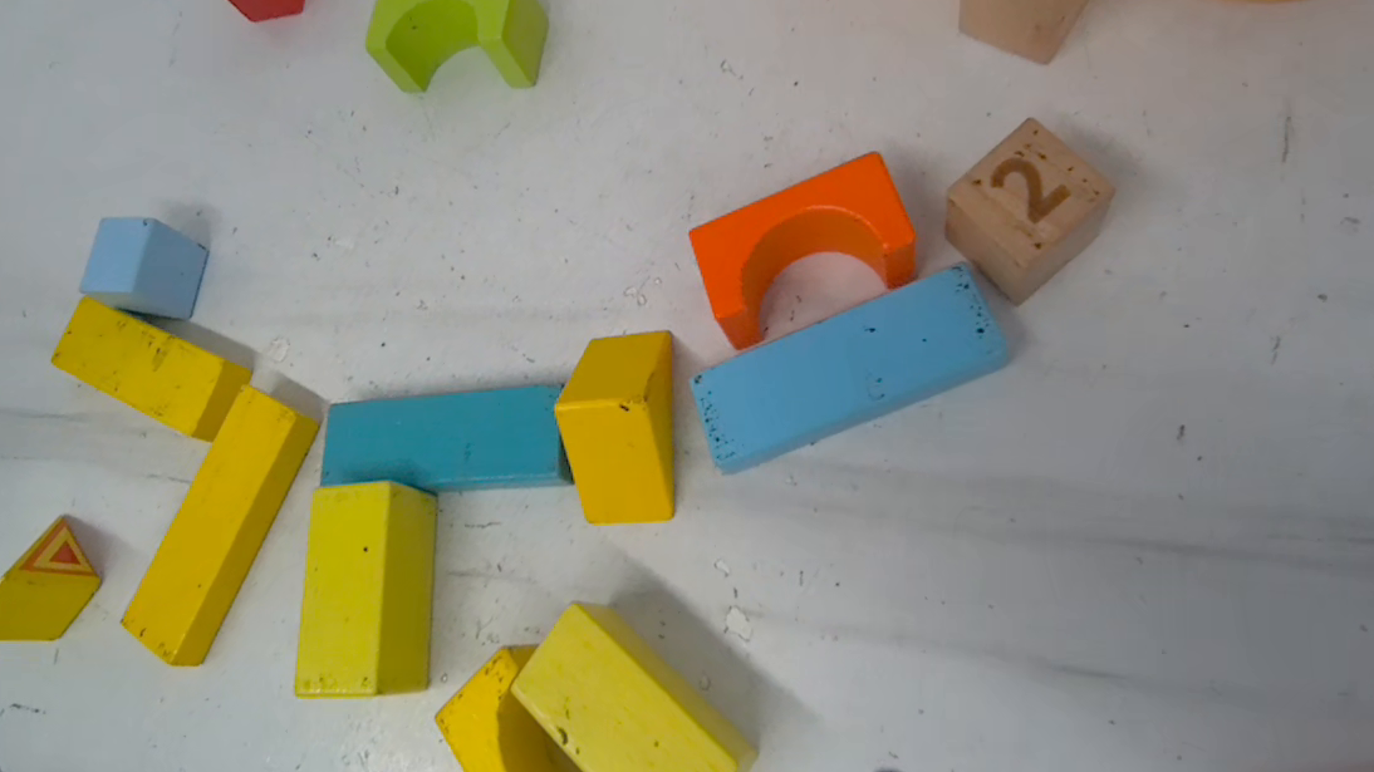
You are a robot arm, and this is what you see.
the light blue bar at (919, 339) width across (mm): 29
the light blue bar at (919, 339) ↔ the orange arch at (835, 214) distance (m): 0.041
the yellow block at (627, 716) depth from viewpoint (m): 0.221
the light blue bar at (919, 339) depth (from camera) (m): 0.240
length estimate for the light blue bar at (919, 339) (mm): 86
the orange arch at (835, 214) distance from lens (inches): 9.6
